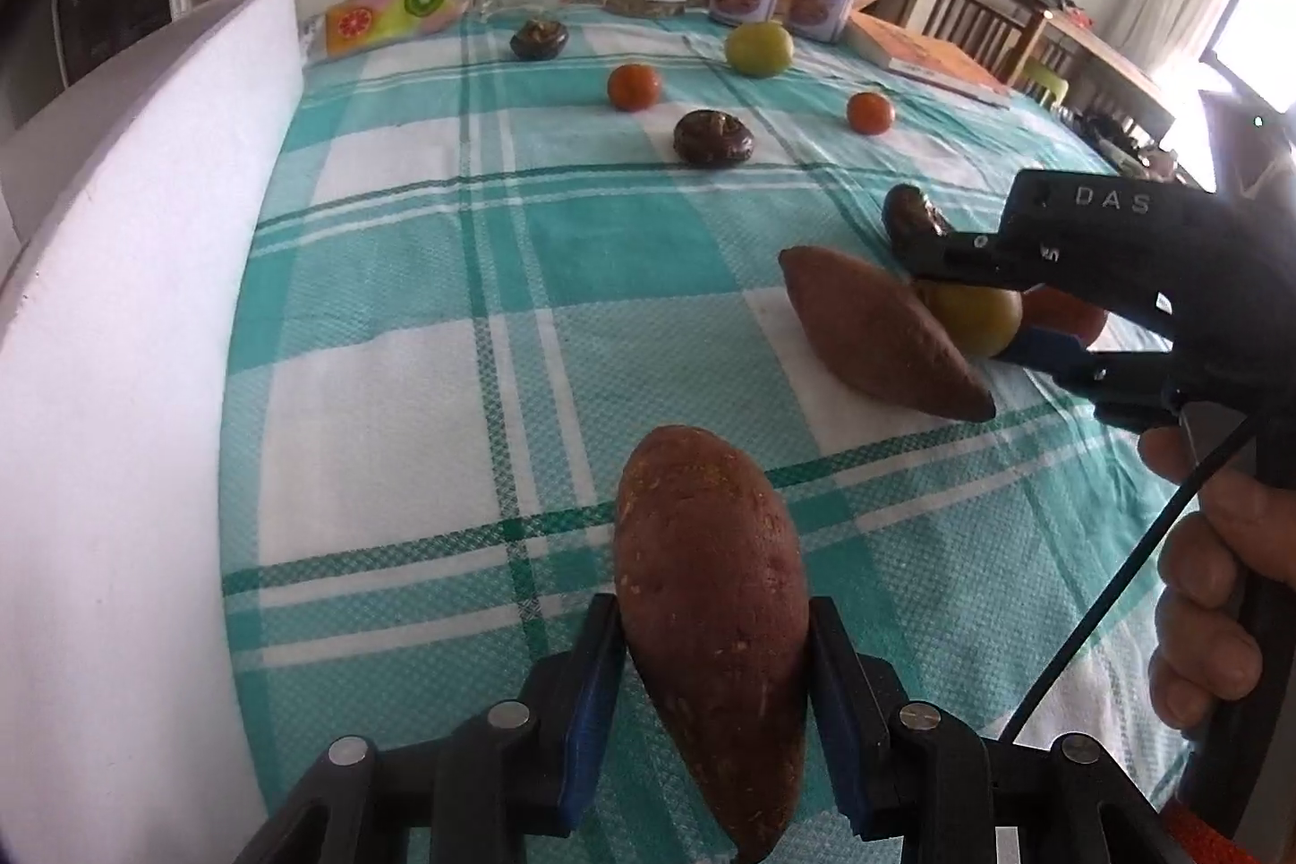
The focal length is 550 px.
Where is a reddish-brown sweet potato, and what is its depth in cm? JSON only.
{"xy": [707, 637], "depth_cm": 9.9}
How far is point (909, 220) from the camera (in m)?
0.229
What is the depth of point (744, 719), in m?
0.096
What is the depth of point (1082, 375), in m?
0.178
